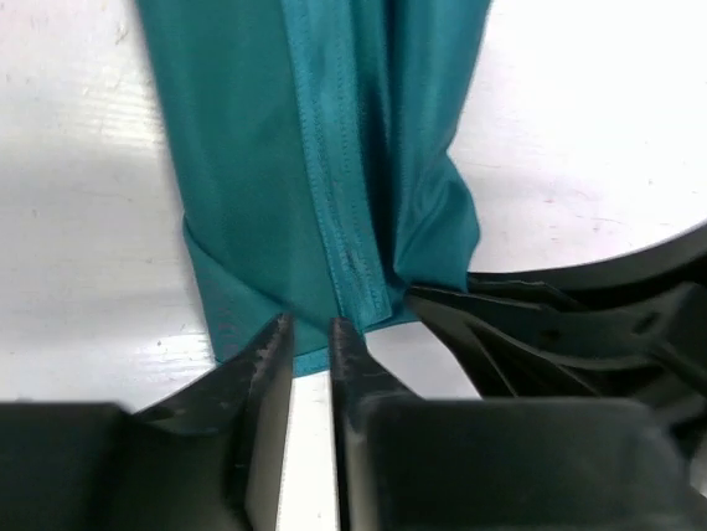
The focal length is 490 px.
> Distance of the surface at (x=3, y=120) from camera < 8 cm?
no
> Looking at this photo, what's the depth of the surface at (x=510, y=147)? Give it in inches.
I'd say 9.9 in.
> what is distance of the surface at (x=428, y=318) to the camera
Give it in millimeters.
The depth is 203 mm.
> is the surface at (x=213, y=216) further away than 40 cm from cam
no
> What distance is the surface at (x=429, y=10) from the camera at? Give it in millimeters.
That's 196 mm.
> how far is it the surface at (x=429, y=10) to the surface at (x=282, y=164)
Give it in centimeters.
They're about 8.5 cm apart.
